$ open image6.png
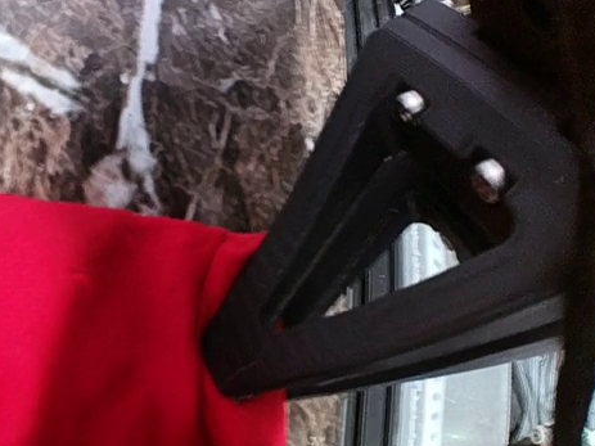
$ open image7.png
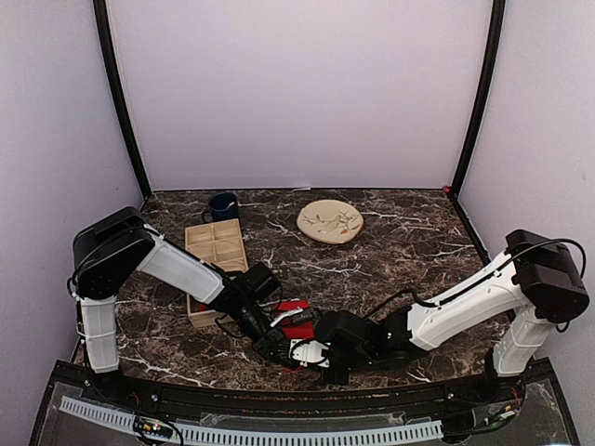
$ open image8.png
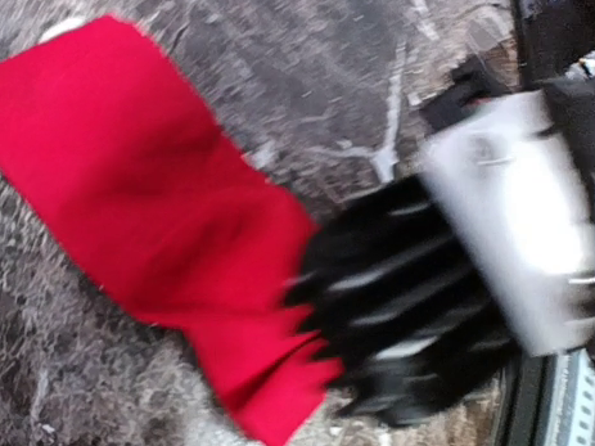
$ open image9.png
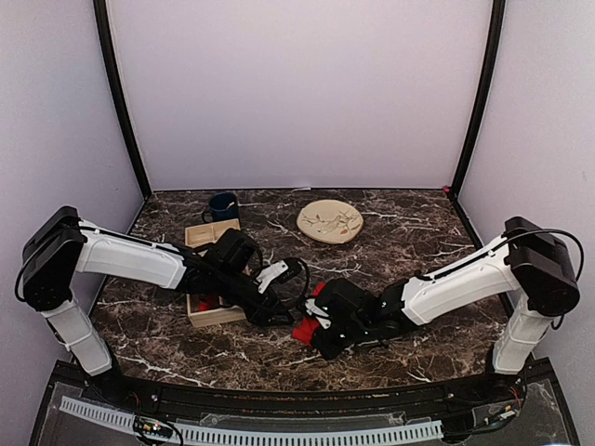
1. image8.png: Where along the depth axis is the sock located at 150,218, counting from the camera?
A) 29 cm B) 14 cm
B
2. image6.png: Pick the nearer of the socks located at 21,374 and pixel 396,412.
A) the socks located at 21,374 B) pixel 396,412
A
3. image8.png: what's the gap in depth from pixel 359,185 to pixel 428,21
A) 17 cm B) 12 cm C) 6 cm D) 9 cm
D
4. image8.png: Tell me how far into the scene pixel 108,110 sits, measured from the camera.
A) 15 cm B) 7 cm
A
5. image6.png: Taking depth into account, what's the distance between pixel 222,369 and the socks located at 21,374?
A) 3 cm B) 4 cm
B
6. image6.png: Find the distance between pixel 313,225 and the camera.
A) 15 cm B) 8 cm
B
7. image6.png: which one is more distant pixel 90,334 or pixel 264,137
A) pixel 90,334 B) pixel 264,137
B
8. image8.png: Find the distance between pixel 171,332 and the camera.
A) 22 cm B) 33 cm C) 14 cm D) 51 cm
C
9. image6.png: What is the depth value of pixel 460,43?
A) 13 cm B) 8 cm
B
